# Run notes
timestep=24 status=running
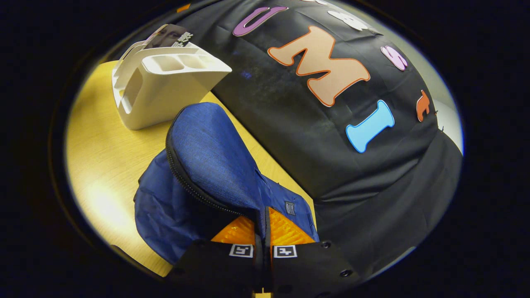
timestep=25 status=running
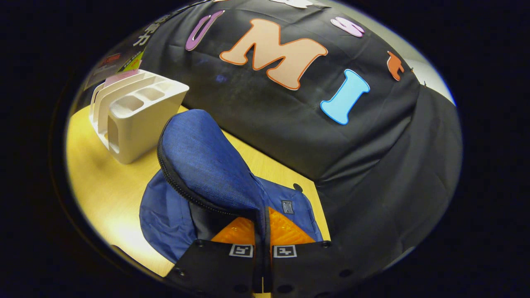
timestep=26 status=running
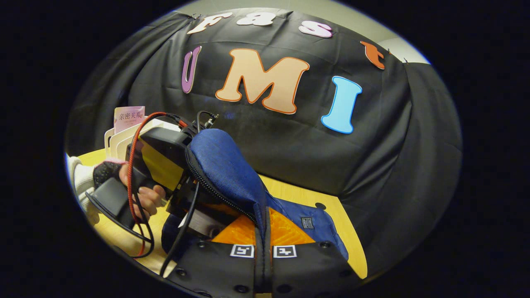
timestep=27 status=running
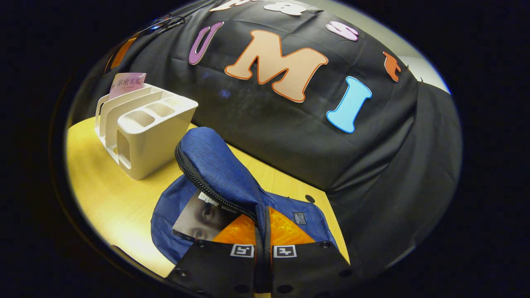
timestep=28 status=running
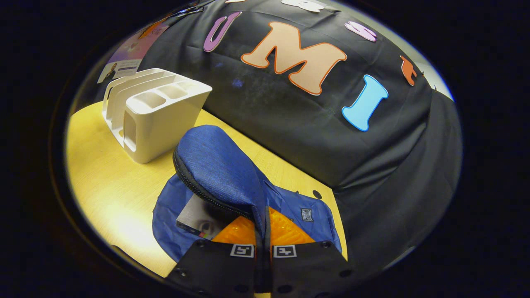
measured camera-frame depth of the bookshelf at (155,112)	16 centimeters
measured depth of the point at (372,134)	49 centimeters
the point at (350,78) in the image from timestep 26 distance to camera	44 centimeters
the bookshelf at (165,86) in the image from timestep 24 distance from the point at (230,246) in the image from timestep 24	24 centimeters
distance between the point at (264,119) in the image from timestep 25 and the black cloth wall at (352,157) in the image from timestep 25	53 centimeters
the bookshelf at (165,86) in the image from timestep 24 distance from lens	14 centimeters
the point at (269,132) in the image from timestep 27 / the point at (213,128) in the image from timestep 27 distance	28 centimeters
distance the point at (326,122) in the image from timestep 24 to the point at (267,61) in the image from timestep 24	39 centimeters
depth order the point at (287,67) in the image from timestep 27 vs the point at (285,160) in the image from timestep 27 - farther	the point at (285,160) in the image from timestep 27
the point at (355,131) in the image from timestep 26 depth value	52 centimeters
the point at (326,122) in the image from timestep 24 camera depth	51 centimeters
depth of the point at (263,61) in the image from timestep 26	45 centimeters
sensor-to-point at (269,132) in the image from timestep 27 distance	59 centimeters
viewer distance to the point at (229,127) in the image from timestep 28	60 centimeters
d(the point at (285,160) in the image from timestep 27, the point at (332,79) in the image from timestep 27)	50 centimeters
